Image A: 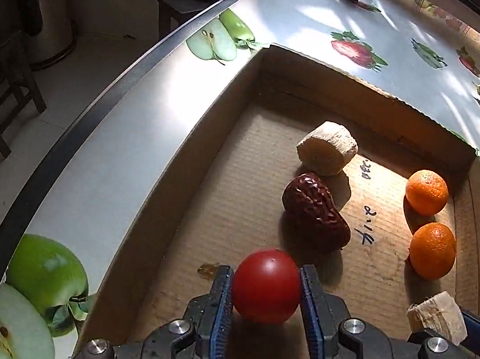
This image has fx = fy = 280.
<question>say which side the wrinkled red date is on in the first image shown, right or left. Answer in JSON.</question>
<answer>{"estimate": "right"}</answer>
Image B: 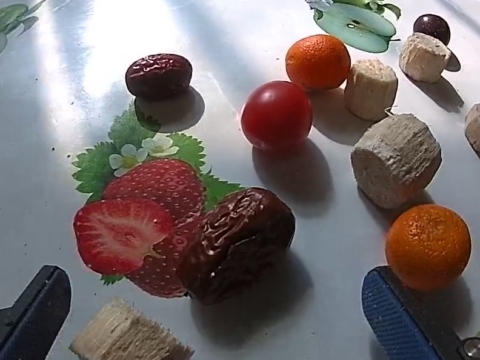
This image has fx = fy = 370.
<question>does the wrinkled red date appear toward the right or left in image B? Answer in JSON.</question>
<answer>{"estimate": "left"}</answer>
